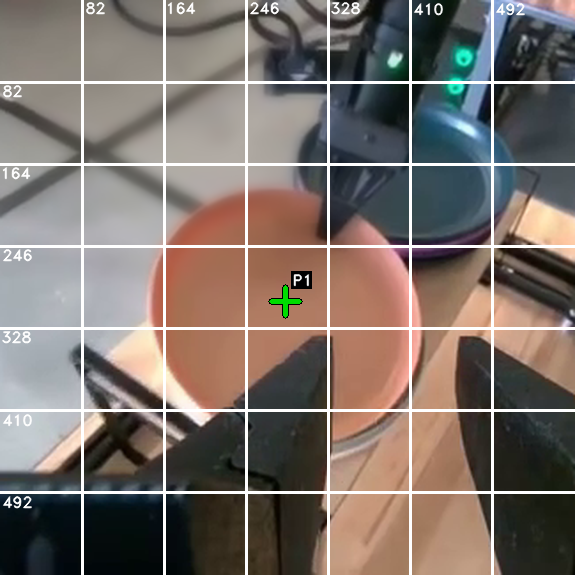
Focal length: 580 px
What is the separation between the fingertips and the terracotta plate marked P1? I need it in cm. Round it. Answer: 33 cm, roughly.
